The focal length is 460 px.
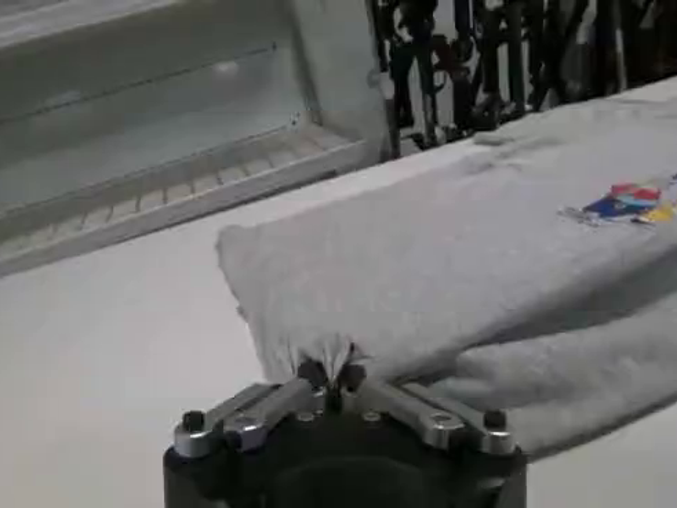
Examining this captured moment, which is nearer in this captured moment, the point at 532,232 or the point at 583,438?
the point at 583,438

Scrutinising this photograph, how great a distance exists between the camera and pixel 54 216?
3.239ft

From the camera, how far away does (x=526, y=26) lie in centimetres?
120.9

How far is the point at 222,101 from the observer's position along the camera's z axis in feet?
3.867

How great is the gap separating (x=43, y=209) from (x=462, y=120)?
102.1cm

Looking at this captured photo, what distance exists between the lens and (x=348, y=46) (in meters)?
0.890

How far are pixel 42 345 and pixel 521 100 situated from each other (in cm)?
120.6

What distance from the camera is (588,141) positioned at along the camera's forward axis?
47.7 centimetres

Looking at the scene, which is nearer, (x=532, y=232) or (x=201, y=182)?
(x=532, y=232)

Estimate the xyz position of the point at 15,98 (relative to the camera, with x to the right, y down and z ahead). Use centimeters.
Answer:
(-76.3, -36.8, 101.4)

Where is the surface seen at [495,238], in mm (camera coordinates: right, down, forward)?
(112, -11, 336)

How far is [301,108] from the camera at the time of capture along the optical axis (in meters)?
1.253

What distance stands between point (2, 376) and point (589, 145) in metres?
0.553

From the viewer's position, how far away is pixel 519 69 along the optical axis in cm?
119.9

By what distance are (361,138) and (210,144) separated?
46.3 centimetres

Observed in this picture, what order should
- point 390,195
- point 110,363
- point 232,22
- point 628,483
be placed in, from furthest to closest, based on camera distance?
point 232,22
point 390,195
point 110,363
point 628,483

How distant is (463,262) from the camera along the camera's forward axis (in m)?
0.320

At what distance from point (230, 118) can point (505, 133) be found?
82.6cm

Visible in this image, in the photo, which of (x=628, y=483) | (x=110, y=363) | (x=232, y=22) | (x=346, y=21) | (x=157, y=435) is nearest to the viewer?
(x=628, y=483)

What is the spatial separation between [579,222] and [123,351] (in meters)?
0.342

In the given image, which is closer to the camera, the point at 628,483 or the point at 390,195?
the point at 628,483

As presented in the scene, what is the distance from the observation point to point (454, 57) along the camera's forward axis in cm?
101.2

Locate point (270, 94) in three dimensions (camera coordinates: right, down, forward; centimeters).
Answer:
(-18.4, -42.8, 121.7)
